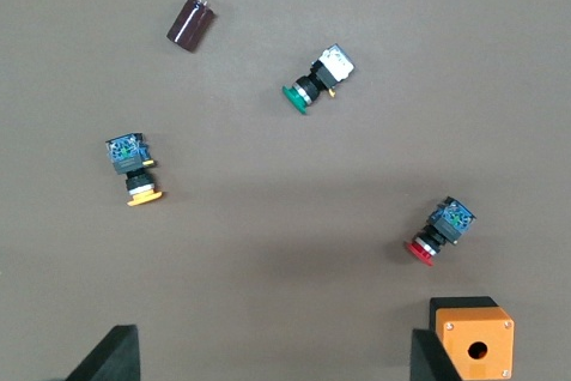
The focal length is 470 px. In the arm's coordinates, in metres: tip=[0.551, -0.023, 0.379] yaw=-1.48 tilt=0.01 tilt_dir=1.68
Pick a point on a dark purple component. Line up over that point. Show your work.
Dark purple component: at (193, 20)
Where the gripper would land: (301, 182)
Error right in the image ≈ -0.113 m
Error up in the image ≈ 0.180 m
Image right, in the arm's axes = (cos(yaw), sin(yaw)) = (cos(-1.48), sin(-1.48)) = (0.091, -0.996)
Image up, in the arm's axes = (-sin(yaw), cos(yaw)) = (0.996, 0.091)
Move = error right × image right + error up × image up = -0.113 × (0.091, -0.996) + 0.180 × (0.996, 0.091) = (0.169, 0.129) m
New position = tip + move = (0.551, -0.023) + (0.169, 0.129) = (0.720, 0.106) m
Length of the move = √(0.169² + 0.129²) = 0.213 m
Lined up before the move (within 0.02 m)? 0.213 ≥ 0.02, so no
